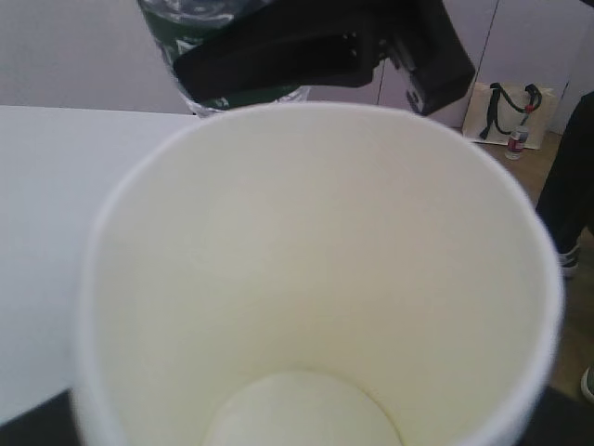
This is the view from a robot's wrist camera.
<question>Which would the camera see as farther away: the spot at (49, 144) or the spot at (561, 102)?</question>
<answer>spot at (561, 102)</answer>
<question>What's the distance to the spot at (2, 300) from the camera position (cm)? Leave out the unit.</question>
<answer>27.8</answer>
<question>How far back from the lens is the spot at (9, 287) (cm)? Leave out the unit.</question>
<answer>28.6</answer>
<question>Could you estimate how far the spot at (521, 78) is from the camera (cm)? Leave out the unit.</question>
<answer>201.0</answer>
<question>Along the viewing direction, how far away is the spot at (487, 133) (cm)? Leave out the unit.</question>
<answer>211.2</answer>
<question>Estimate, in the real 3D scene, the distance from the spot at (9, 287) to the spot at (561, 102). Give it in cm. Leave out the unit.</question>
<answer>234.1</answer>
